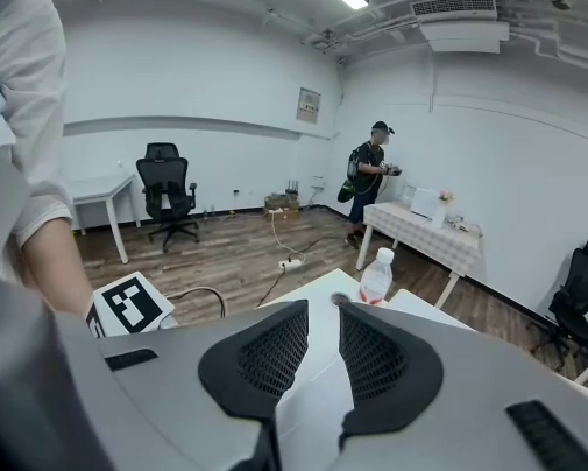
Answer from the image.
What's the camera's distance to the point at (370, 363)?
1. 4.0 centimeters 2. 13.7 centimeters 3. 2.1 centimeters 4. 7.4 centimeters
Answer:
4.
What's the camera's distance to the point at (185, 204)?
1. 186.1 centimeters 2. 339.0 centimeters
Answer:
1.
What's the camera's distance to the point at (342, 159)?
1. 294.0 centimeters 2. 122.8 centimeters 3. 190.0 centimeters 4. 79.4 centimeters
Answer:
1.
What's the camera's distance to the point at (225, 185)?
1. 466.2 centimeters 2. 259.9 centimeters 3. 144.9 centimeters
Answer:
2.
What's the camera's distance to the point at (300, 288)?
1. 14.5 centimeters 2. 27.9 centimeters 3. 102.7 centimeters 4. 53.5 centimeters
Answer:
4.
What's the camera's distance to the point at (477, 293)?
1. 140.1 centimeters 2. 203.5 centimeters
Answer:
1.
